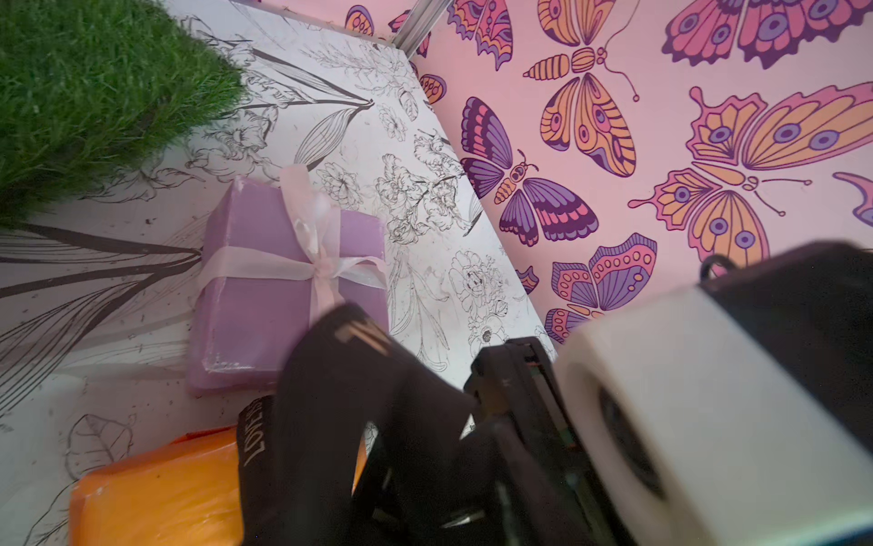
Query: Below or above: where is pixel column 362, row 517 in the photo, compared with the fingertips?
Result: Below
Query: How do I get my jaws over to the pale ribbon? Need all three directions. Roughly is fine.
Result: Left: 87 millimeters, up: 12 millimeters and forward: 177 millimeters
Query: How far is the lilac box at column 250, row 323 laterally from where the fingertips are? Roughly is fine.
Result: Left: 107 millimeters
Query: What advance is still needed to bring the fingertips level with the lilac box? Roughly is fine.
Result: About 93 millimeters
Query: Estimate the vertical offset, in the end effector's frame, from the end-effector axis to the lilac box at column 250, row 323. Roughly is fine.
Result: Down: 27 millimeters
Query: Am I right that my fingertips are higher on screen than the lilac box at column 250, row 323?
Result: No
